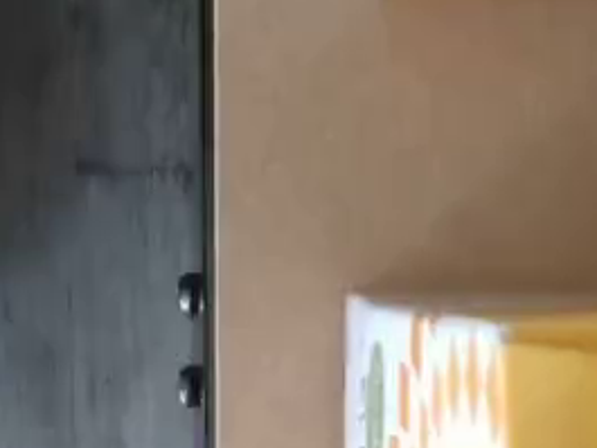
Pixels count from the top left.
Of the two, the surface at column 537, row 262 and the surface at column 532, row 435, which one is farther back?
The surface at column 537, row 262
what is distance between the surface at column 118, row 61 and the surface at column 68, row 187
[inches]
About 3.8 inches
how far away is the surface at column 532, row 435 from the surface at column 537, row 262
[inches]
About 5.5 inches
